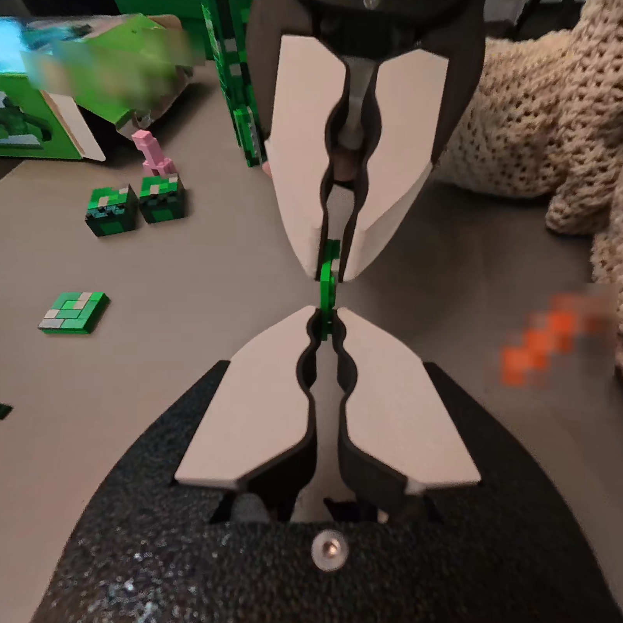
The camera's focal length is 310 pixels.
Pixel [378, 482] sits 66 millimetres from the camera.
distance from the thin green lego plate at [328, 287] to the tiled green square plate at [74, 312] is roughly 200 millimetres
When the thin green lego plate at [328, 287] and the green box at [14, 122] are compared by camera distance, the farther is the green box.
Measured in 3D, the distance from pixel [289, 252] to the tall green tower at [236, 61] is 176 millimetres.
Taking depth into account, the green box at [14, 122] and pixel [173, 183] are 197 millimetres apart.
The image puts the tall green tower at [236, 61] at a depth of 289 millimetres.
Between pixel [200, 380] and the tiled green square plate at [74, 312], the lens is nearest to pixel [200, 380].
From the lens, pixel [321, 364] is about 192 millimetres away.
